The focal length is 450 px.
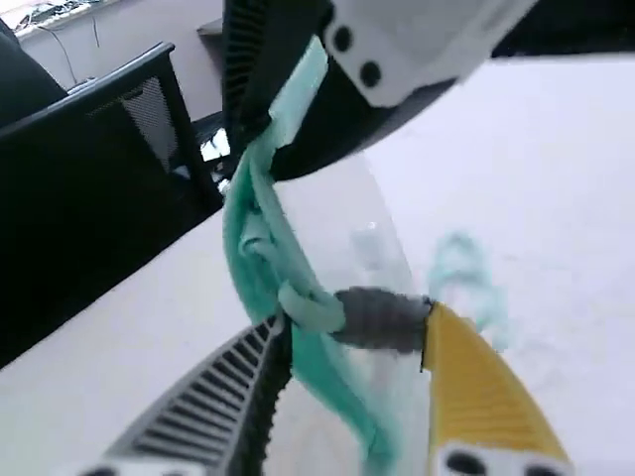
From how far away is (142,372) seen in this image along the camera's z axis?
1.221 ft

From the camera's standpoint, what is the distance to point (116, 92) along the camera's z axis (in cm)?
68.5

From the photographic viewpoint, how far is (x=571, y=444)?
23.0 centimetres

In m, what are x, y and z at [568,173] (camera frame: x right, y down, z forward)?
(0.233, -0.062, 0.418)

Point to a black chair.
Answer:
[89,178]

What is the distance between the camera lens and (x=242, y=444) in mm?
85

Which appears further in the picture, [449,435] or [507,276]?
[507,276]

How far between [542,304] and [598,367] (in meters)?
0.056

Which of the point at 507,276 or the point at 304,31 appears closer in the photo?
the point at 304,31

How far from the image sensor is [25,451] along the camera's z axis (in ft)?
1.142

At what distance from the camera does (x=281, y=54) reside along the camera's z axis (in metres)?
0.129

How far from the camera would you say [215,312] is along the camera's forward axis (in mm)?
397

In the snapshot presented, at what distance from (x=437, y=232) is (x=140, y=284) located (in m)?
0.306

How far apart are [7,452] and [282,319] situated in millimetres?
361

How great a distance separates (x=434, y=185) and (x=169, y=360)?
0.986 ft

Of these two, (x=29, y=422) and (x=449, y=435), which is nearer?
(x=449, y=435)

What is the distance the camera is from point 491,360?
0.328 ft

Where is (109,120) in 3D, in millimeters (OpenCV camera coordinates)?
(-317, -183, 688)
